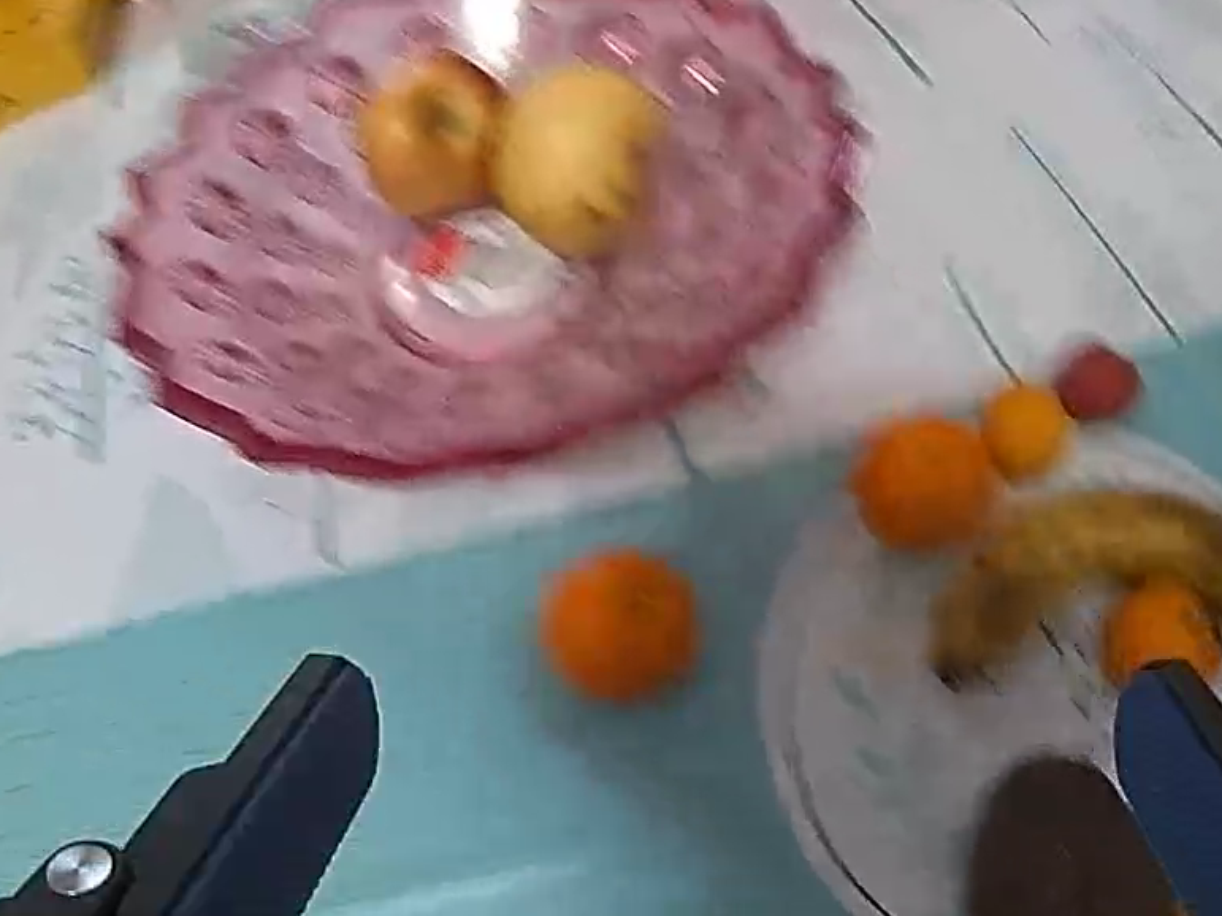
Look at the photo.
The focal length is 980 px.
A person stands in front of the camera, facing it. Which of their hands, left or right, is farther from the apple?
Left
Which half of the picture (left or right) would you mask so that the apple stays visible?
Right
